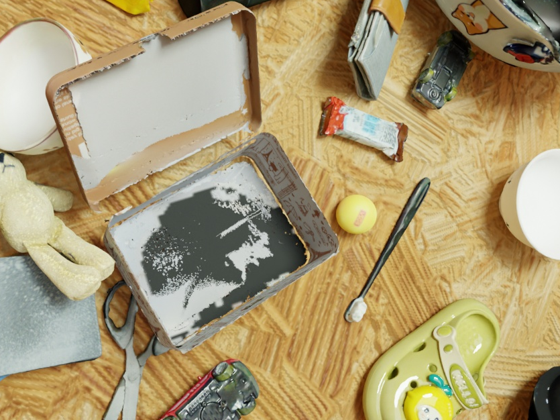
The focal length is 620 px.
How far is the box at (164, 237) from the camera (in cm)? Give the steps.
Edges: (131, 42), (244, 315)
Physical size across the view ≈ 25.5 cm
Size in pixels = √((244 − 131)² + (315 − 42)²) = 295 px
Depth = focal length × physical size / size in pixels = 620 × 25.5 / 295 = 53.6 cm
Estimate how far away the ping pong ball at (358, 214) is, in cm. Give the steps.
Edges: (335, 213), (377, 213)
Physical size across the view ≈ 4.3 cm
Size in pixels = 377 − 335 = 42 px
Depth = focal length × physical size / size in pixels = 620 × 4.3 / 42 = 63.5 cm
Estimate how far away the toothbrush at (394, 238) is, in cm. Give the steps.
Edges: (424, 178), (349, 322)
Physical size across the view ≈ 17.3 cm
Size in pixels = √((424 − 349)² + (322 − 178)²) = 162 px
Depth = focal length × physical size / size in pixels = 620 × 17.3 / 162 = 66.2 cm
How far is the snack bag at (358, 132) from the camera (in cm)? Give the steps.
Edges: (322, 113), (404, 143)
Physical size across the view ≈ 9.1 cm
Size in pixels = √((404 − 322)² + (143 − 113)²) = 87 px
Depth = focal length × physical size / size in pixels = 620 × 9.1 / 87 = 64.9 cm
